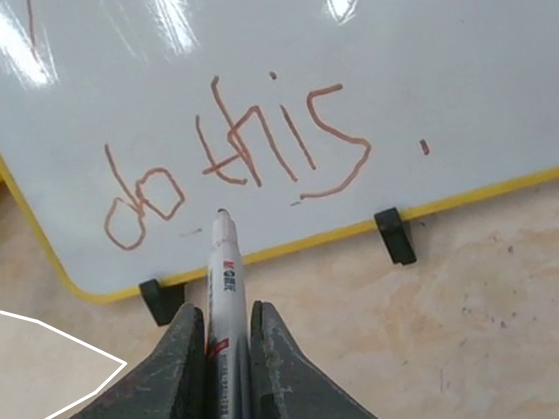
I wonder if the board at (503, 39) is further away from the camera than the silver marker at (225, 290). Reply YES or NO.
YES
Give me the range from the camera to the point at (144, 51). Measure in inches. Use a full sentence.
The distance between the lens and the point at (144, 51) is 13.5 in.
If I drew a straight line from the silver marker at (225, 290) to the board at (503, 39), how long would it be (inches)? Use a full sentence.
The segment joining the silver marker at (225, 290) and the board at (503, 39) has a length of 8.5 in.
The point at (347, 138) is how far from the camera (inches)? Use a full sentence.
The estimated depth of the point at (347, 138) from the camera is 13.4 in.
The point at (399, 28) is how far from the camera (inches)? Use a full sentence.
From where the picture was taken, the point at (399, 28) is about 12.3 in away.
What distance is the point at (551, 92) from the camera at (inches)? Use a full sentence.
The distance from the camera to the point at (551, 92) is 12.3 in.
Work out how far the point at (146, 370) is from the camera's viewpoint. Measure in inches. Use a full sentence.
Seen from the camera, the point at (146, 370) lies at a depth of 3.9 in.
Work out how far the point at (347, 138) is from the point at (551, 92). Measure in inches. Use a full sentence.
The straight-line distance between the point at (347, 138) and the point at (551, 92) is 4.0 in.
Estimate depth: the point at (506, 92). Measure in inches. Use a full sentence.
The depth of the point at (506, 92) is 12.4 in.
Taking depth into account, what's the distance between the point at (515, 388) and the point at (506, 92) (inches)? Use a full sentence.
Going straight from the point at (515, 388) to the point at (506, 92) covers 5.8 in.
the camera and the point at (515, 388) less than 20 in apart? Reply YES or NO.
YES
